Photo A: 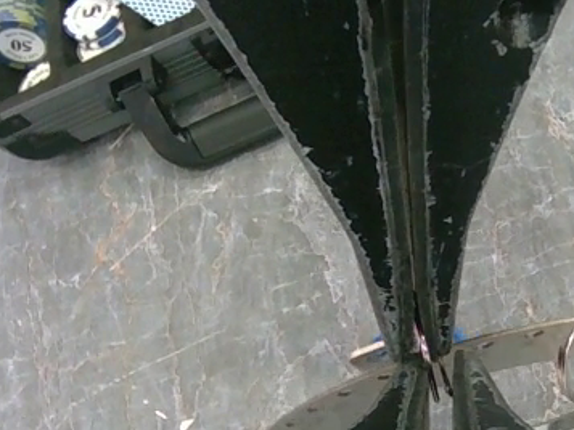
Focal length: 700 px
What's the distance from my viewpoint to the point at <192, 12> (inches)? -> 16.9
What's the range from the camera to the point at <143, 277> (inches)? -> 17.4
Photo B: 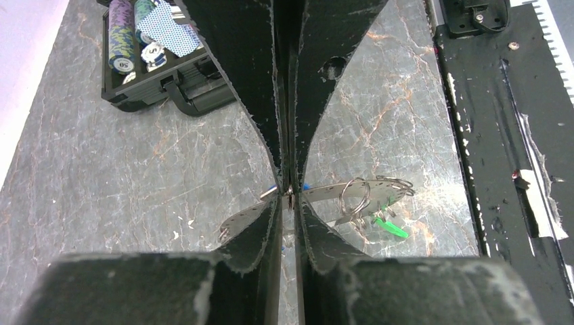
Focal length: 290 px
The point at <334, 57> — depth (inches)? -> 3.4
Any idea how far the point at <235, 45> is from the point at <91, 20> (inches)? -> 27.7
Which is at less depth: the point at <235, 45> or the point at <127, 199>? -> point at <235, 45>
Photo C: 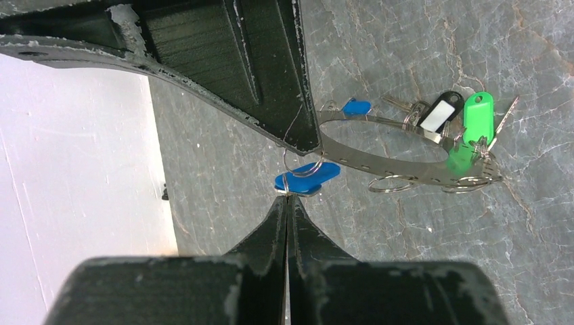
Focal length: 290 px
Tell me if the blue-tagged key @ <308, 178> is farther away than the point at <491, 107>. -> No.
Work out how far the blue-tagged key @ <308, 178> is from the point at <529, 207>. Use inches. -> 8.0
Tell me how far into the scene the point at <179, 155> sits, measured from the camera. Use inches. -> 22.7
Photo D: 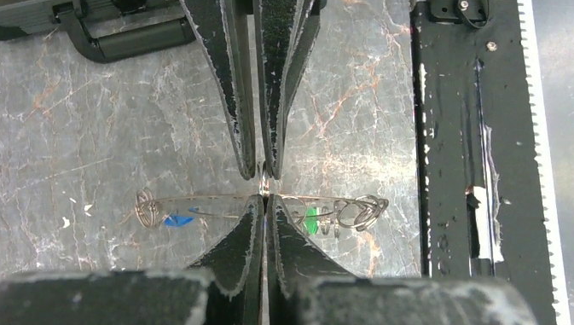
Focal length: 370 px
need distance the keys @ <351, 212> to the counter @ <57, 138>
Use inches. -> 12.3
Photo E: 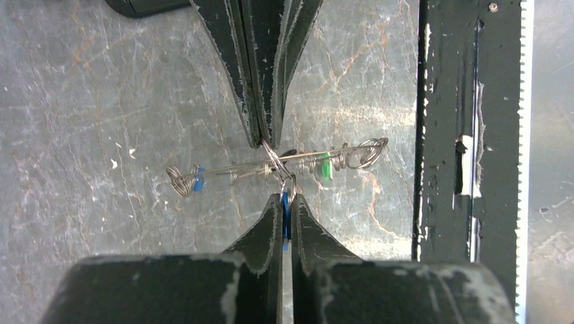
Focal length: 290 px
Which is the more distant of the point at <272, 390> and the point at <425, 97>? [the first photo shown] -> point at <272, 390>
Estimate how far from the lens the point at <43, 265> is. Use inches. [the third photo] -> 19.7
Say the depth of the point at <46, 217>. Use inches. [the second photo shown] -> 17.5
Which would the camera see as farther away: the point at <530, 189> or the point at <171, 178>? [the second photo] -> point at <171, 178>
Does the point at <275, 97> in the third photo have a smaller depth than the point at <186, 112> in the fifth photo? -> Yes.
